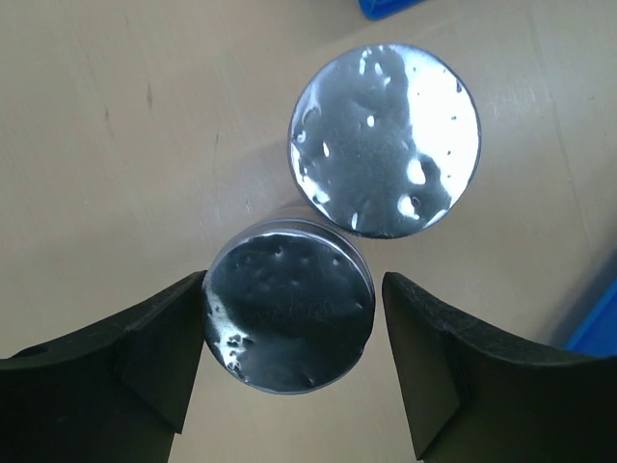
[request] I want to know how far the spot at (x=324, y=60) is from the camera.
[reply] 24.9 cm
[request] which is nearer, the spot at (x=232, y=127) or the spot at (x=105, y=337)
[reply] the spot at (x=105, y=337)
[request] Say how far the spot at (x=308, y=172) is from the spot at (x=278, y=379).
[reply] 6.8 cm
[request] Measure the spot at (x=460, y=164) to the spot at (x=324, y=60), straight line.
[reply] 17.2 cm
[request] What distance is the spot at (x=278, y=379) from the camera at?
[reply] 12.5 cm
